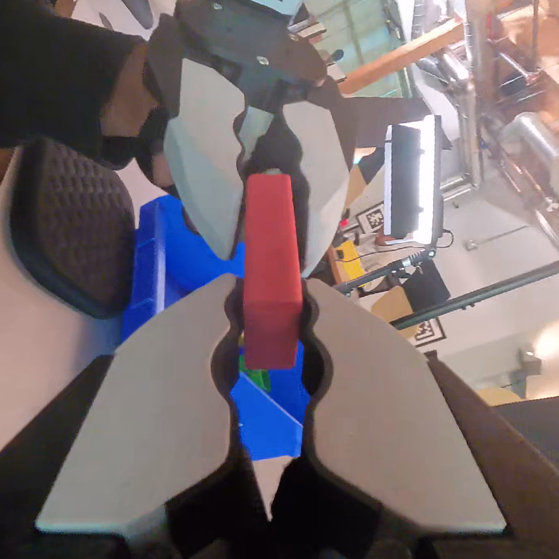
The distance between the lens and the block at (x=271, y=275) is 121 millimeters.
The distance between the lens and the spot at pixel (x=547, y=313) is 5016 millimeters.
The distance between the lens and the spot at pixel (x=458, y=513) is 64 millimeters.
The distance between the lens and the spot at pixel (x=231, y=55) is 204 millimeters.
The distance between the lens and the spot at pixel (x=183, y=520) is 64 millimeters.
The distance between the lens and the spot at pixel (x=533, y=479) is 69 millimeters.
